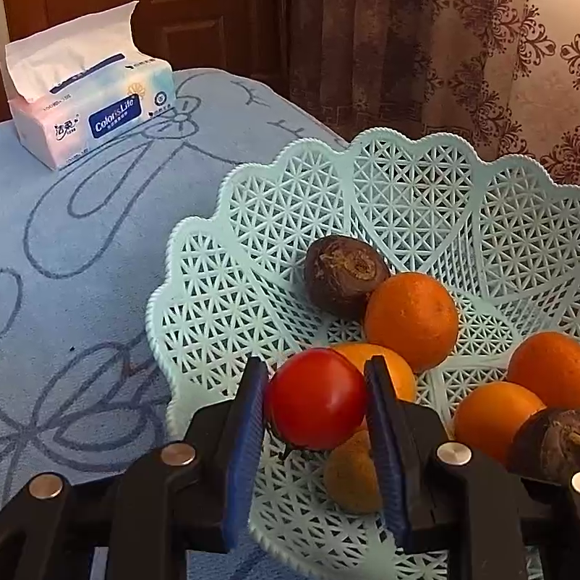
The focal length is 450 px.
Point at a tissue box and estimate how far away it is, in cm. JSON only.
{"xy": [68, 106], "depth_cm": 28.0}
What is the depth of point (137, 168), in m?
0.289
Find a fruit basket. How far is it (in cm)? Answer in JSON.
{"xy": [526, 253], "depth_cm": 21.2}
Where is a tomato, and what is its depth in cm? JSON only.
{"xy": [317, 397], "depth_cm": 10.4}
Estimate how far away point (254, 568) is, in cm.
12.0
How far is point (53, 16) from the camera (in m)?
0.898
